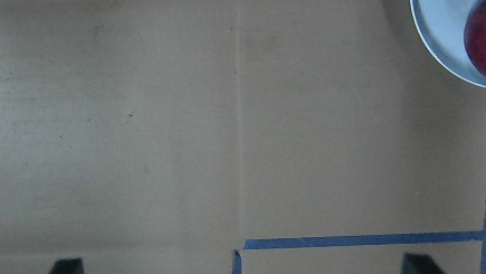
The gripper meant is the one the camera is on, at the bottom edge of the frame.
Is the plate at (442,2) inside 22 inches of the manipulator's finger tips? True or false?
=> true
